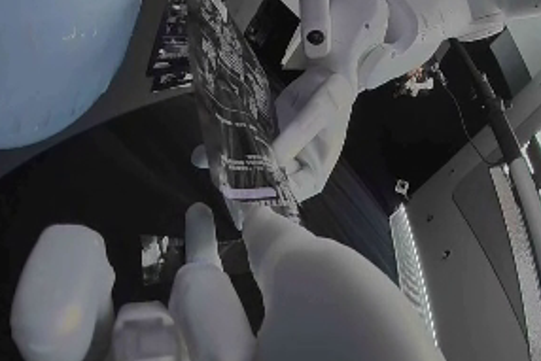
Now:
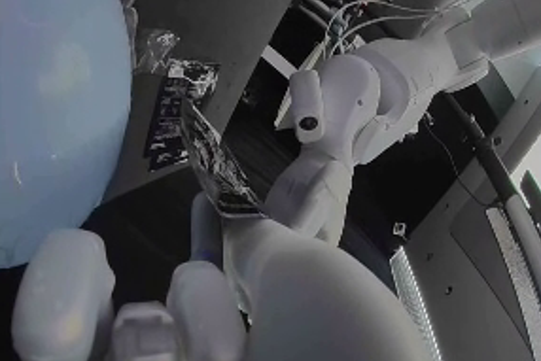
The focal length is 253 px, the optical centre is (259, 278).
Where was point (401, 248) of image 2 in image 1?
[402, 206]
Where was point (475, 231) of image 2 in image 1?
[478, 196]
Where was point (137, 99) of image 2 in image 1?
[142, 14]
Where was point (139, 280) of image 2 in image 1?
[136, 206]
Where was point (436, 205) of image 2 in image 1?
[441, 168]
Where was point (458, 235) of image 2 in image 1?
[460, 201]
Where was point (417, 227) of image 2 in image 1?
[419, 188]
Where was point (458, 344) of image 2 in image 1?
[450, 308]
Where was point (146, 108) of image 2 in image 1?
[151, 24]
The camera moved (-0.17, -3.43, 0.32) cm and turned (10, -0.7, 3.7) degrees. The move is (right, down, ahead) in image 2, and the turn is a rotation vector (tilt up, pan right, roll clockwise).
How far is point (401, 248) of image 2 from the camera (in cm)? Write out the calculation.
Match in image 1: (402, 206)
Lens distortion: too large to triangulate
Depth ≈ 271.9 cm
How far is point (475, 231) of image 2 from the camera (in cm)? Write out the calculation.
Match in image 1: (478, 196)
Lens distortion: too large to triangulate
Depth ≈ 171.1 cm
